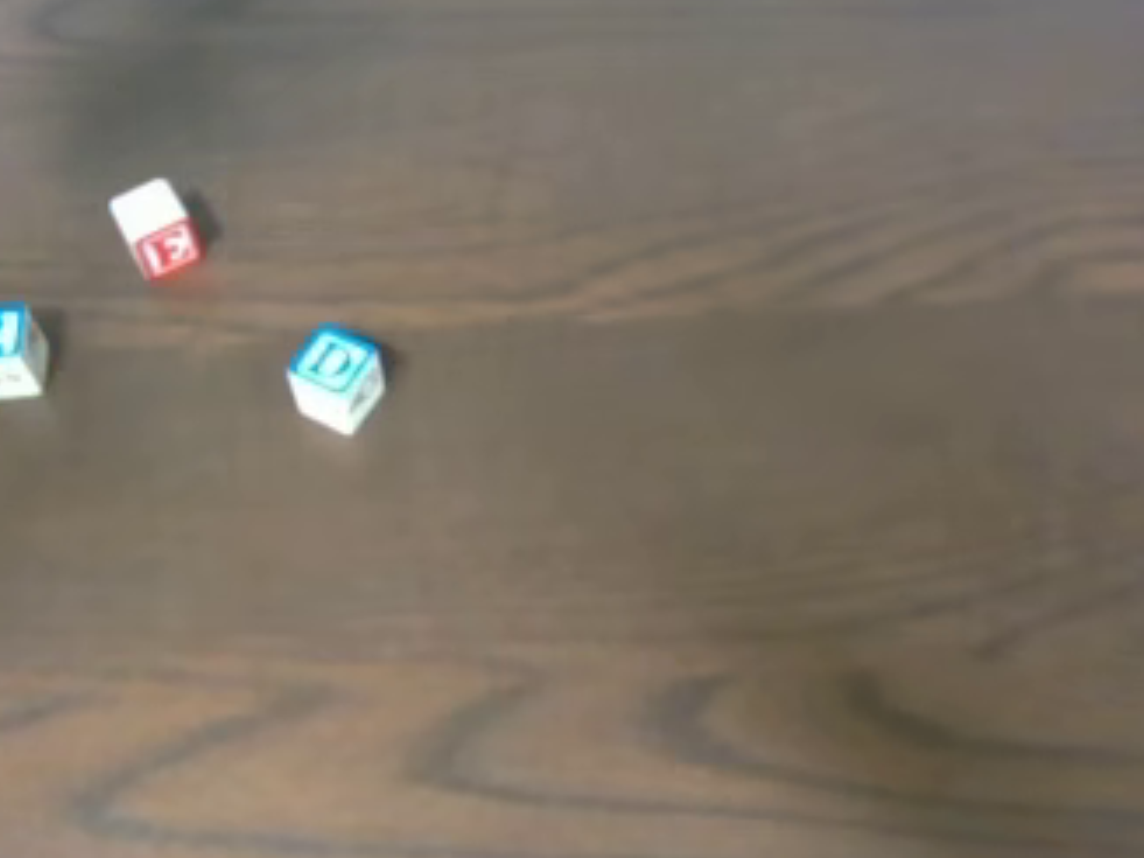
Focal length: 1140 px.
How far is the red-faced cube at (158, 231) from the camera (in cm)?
51.4
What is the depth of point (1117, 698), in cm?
43.4
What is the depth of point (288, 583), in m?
0.48
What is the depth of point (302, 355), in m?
0.49
